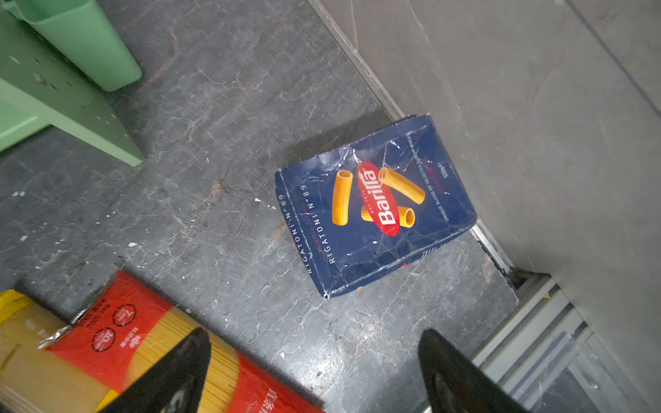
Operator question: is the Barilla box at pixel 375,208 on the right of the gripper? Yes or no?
yes
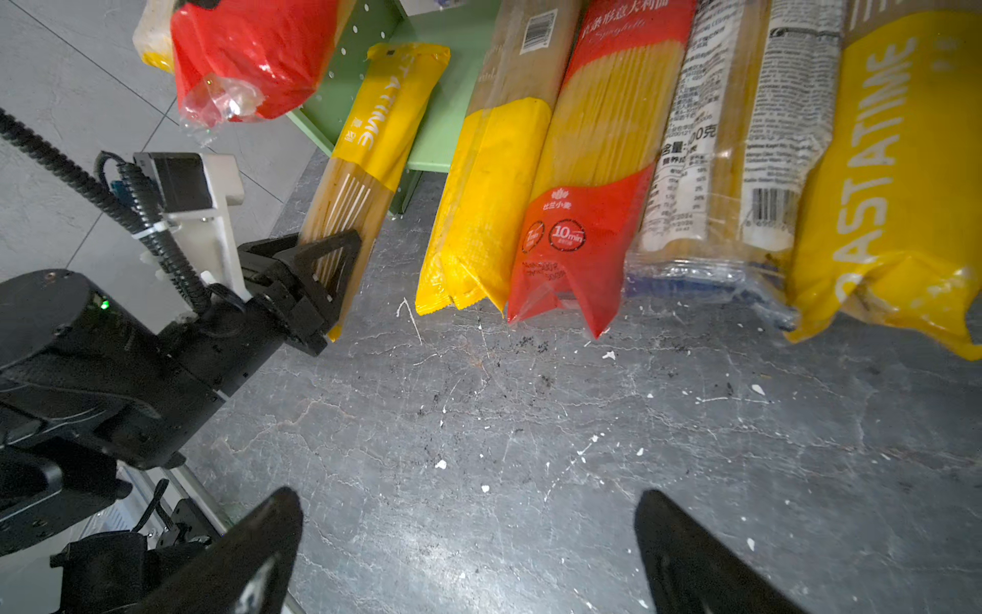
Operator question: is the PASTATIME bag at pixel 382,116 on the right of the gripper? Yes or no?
no
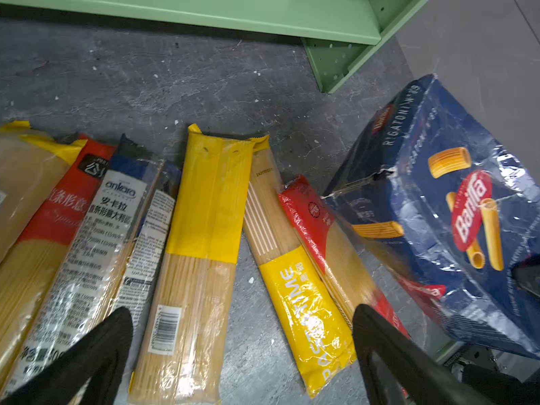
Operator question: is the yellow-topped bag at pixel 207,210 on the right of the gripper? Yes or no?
no
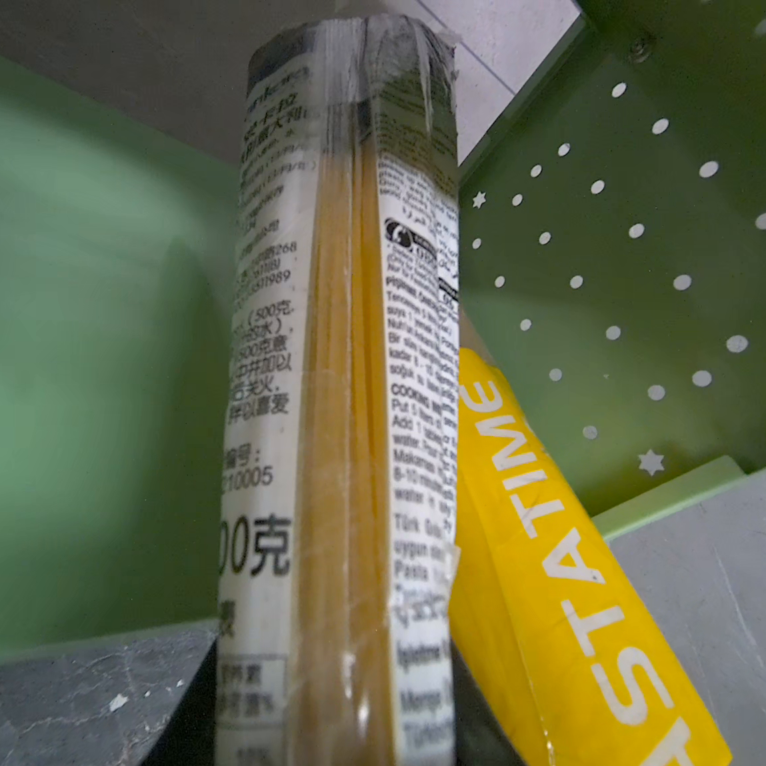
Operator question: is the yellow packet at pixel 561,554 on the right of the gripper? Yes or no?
yes
